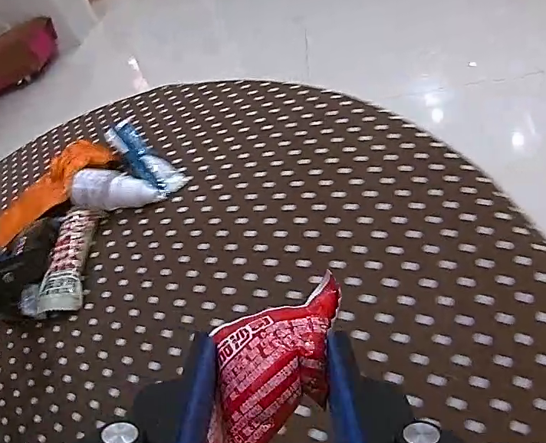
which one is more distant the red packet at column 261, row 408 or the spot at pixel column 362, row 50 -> The spot at pixel column 362, row 50.
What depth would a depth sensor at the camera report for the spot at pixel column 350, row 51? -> 173cm.
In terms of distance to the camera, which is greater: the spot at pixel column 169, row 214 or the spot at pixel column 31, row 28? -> The spot at pixel column 31, row 28.
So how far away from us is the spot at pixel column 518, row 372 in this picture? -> 15cm.
